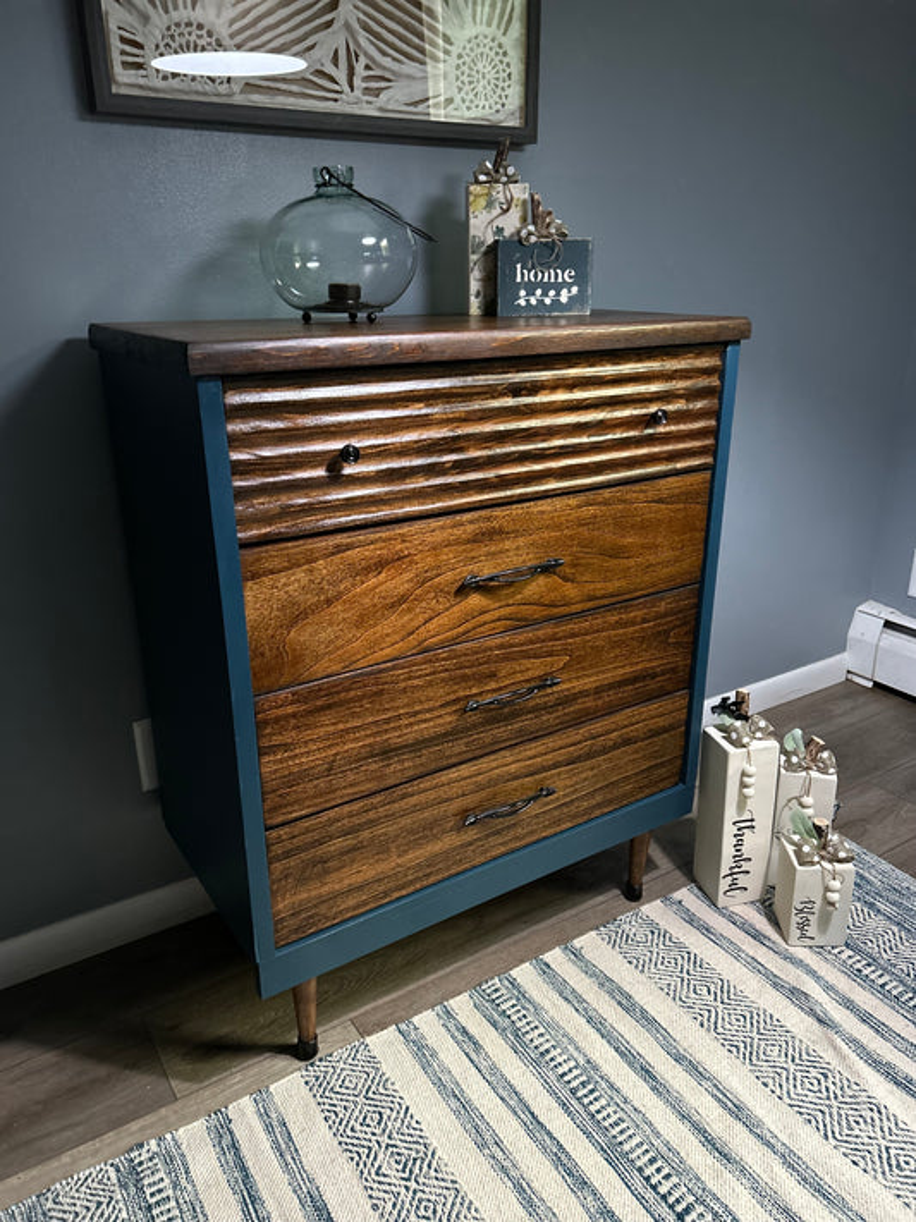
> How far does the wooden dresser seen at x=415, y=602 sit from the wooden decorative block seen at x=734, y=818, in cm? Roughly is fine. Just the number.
81
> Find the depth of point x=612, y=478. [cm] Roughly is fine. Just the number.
189
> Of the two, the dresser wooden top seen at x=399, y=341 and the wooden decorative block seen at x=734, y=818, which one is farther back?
wooden decorative block
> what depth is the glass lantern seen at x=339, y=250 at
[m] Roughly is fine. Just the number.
1.82
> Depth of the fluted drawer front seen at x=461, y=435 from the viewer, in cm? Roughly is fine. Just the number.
170
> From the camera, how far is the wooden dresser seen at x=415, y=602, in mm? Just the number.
1725
